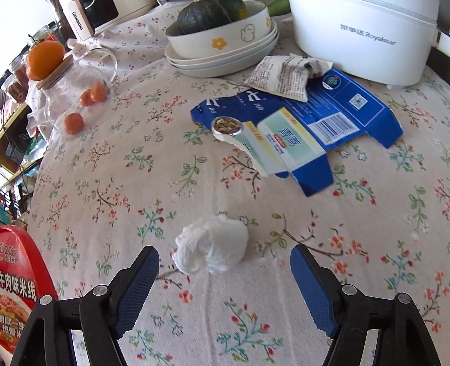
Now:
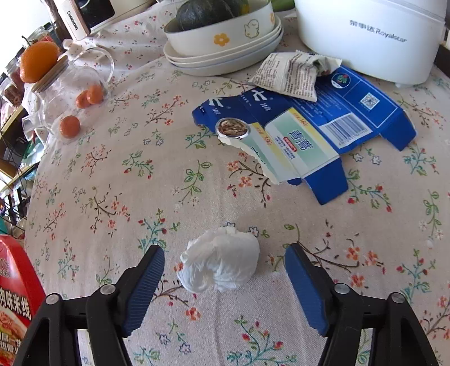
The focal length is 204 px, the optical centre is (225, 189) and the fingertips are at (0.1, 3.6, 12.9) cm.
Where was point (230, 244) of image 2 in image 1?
[220, 228]
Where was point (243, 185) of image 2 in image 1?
[235, 178]
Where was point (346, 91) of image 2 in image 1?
[336, 92]
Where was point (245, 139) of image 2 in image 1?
[238, 136]
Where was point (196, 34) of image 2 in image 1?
[195, 38]
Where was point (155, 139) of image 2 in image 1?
[155, 135]
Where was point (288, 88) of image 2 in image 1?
[281, 89]
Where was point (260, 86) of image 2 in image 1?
[255, 87]
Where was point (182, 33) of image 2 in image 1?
[182, 37]
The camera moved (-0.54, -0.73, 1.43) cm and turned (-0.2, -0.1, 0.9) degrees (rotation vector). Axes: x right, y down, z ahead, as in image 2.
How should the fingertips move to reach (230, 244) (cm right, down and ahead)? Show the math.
Same point in image 1: (220, 228)
Lens distortion: small
With the camera's turn undone = (220, 228) rotated by (0.2, 0.1, -0.9) degrees = (221, 227)
Parallax in y = 227 - 244 = -17 px
Pixels from centre = 227 - 189 = 38 px
Depth = (focal length · move down - pixels from centre · move ahead) / parallax = (204 · (-0.73) - 38 · 1.43) / (-17) = (-148.92 - 54.34) / (-17) = -203.26 / (-17) = 12.0 cm
Right of the camera = (x - centre x) · depth / focal length = (230 - 225) · 12.0 / 204 = 0.3 cm
Down from the camera = (y - centre y) · depth / focal length = (244 - 189) · 12.0 / 204 = 3.2 cm
Offset = (right, down, depth) - fingertips = (0.3, 3.2, 12.0) - (0.1, 3.6, 12.9) = (0.2, -0.4, -0.9) cm
Is that point where the fingertips would close? yes
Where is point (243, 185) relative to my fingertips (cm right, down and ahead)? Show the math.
Same point in image 1: (235, 178)
Lens distortion: small
With the camera's turn undone = (235, 178) rotated by (0.2, 0.1, -0.9) degrees = (235, 177)
Parallax in x = 235 - 243 = -8 px, too small to triangulate
Depth by eye ≈ 16.4 cm
Right of the camera = (x - centre x) · depth / focal length = (243 - 225) · 16.4 / 204 = 1.4 cm
Down from the camera = (y - centre y) · depth / focal length = (185 - 189) · 16.4 / 204 = -0.3 cm
Offset = (right, down, depth) - fingertips = (1.4, -0.3, 16.4) - (0.1, 3.6, 12.9) = (1.3, -3.9, 3.5) cm
Is that point where the fingertips would close? no
